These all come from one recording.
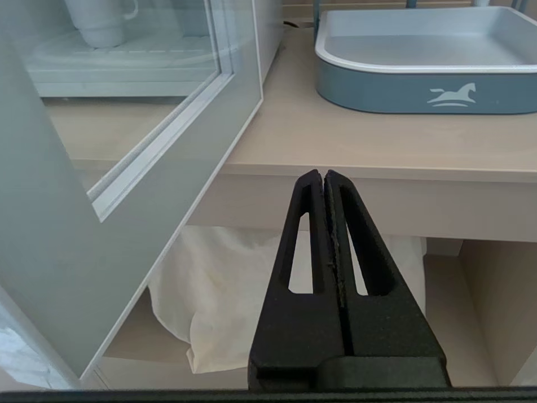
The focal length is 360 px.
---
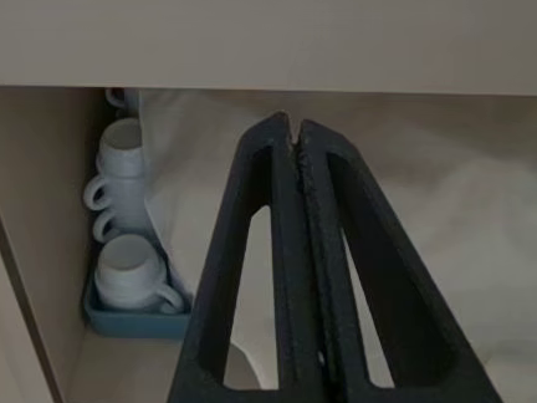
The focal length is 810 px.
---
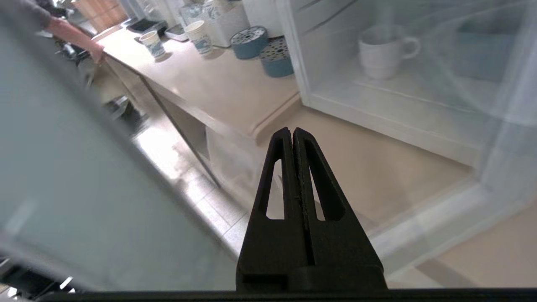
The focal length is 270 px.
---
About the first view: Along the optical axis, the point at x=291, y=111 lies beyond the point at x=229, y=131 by 9.6 cm.
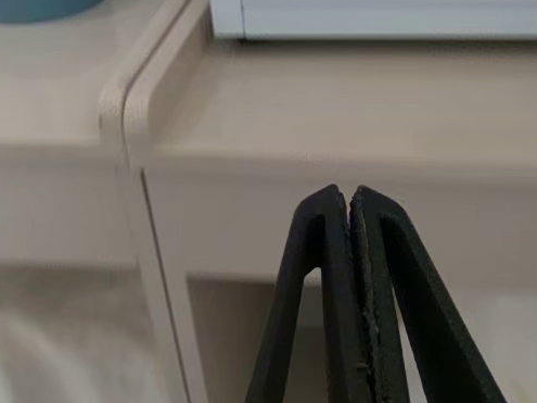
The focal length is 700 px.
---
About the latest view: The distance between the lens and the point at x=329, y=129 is 42.7 cm.
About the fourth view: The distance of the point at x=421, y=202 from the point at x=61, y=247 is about 24.7 cm.
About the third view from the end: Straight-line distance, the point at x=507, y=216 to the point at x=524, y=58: 26.6 cm.
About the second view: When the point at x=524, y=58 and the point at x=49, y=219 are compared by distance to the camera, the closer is the point at x=524, y=58.
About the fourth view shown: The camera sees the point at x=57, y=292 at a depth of 74.7 cm.
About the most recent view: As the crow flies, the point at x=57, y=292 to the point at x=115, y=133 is 37.7 cm.
